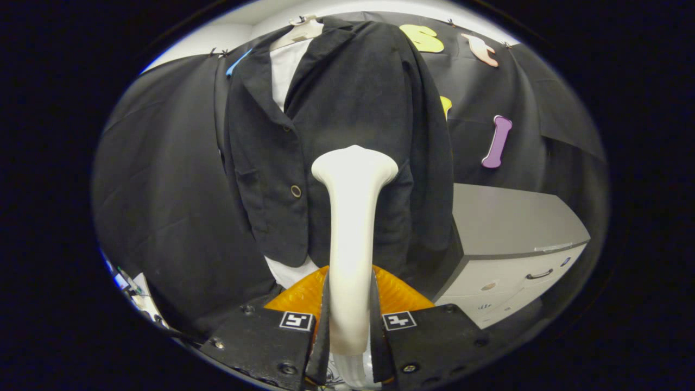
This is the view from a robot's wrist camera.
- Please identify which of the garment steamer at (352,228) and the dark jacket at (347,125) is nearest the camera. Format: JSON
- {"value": "garment steamer"}
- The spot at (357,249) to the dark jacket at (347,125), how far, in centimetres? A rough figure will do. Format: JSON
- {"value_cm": 20}
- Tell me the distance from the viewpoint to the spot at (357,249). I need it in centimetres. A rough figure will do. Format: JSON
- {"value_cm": 12}
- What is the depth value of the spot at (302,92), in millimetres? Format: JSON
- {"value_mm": 223}
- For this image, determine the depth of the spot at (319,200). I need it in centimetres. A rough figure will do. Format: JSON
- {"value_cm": 28}
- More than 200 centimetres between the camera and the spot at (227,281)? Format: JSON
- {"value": false}
